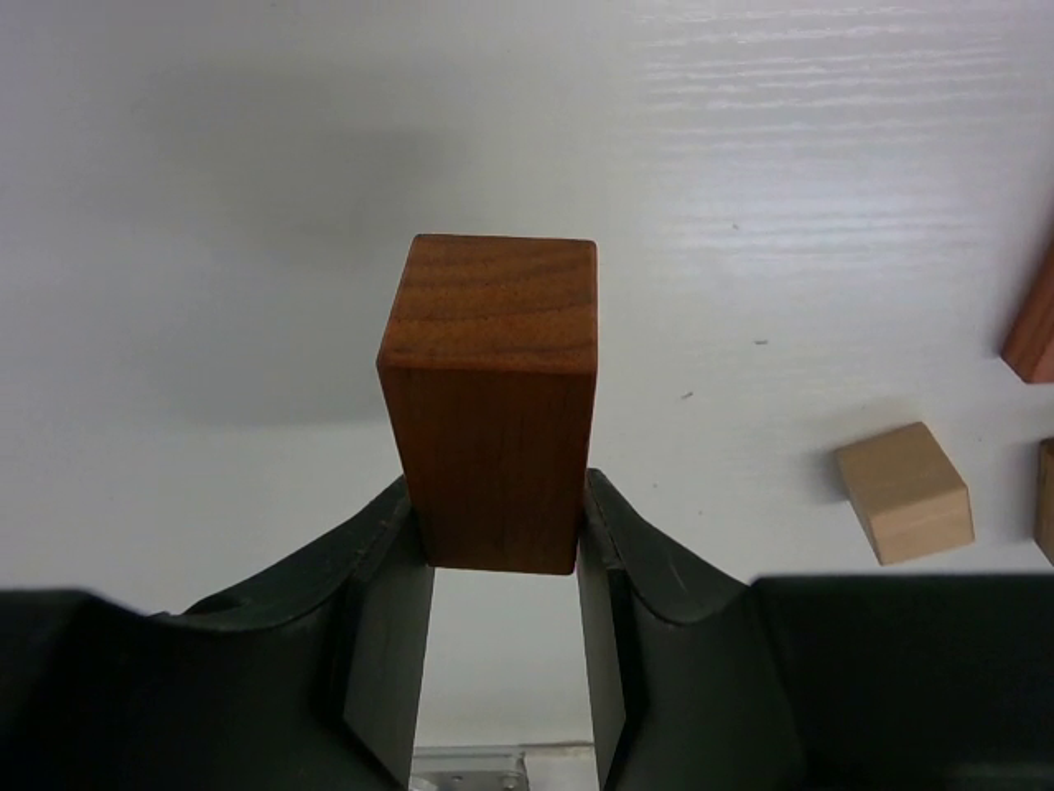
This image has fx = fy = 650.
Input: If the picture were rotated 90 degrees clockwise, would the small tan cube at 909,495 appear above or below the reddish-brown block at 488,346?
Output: below
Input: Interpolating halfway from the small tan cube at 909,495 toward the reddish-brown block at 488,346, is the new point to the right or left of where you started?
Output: left
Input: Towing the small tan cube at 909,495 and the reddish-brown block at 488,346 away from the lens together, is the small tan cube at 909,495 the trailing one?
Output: no
